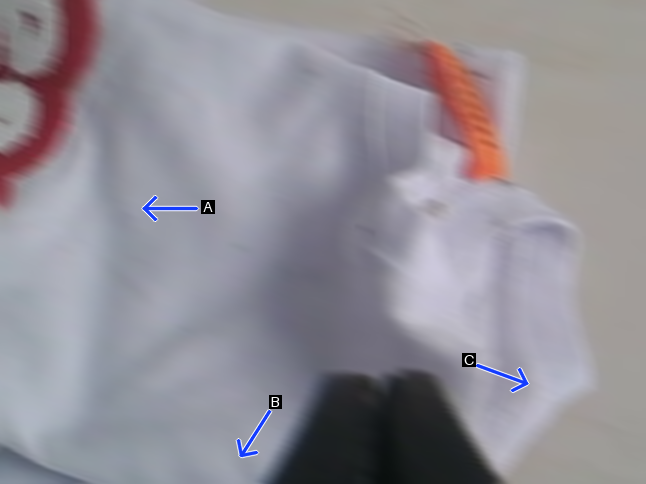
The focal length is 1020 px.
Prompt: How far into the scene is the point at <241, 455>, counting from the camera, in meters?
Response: 0.287 metres

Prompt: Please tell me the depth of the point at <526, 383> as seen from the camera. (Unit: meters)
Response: 0.300 metres

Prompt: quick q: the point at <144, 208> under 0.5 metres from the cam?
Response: yes

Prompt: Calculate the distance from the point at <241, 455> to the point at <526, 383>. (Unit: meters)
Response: 0.084 metres

